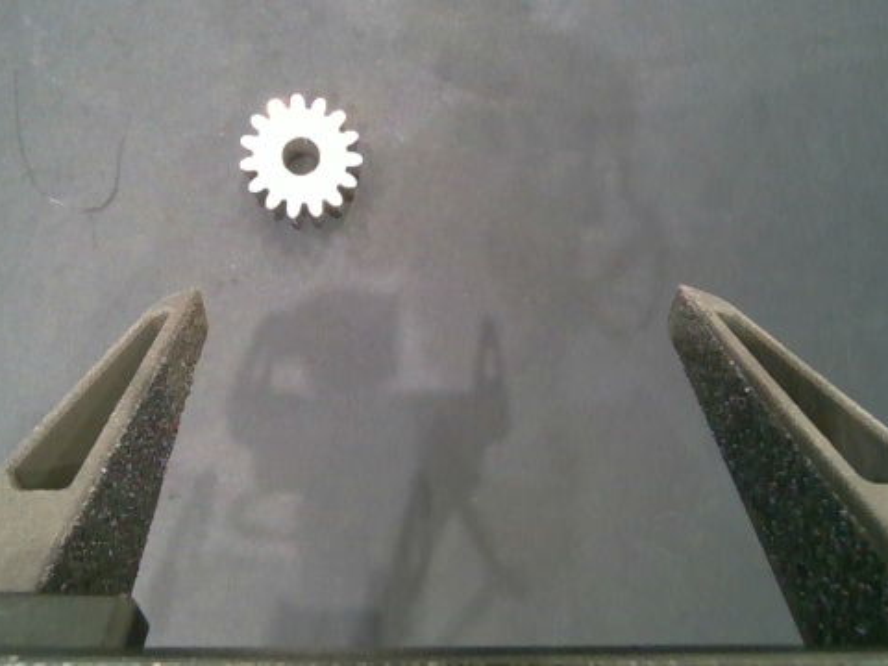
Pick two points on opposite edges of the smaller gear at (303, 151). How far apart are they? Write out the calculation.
Physical size ≈ 4.5 cm
Endpoints: (275, 209), (324, 110)
Size in pixels = √((324 − 275)² + (209 − 110)²) = 110 px
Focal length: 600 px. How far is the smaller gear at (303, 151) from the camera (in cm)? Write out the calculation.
Distance = focal length × physical size ÷ size in pixels = 600 × 4.5 ÷ 110 = 24.5 cm
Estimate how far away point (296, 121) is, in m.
0.242
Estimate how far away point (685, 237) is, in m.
0.287
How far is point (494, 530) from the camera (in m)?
0.291
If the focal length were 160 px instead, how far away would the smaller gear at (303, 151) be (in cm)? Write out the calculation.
Distance = focal length × physical size ÷ size in pixels = 160 × 4.5 ÷ 110 = 6.5 cm
